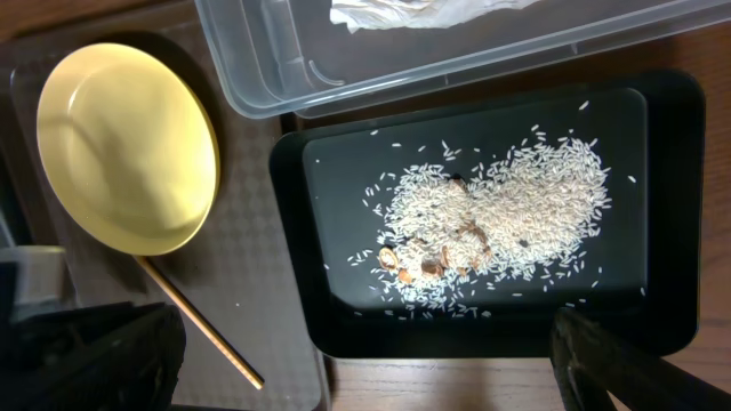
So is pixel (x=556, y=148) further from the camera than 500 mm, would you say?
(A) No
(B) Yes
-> A
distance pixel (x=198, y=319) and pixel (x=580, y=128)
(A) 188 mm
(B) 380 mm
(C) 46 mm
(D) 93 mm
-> B
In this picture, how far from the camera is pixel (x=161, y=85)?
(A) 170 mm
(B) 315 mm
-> B
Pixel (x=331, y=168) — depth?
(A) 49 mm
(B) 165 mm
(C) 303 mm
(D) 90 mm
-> C
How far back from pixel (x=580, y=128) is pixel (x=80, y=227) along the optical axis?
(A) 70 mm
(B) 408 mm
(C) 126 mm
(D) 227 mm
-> C
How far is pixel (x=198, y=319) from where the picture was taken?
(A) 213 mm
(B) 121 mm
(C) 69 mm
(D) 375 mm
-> D
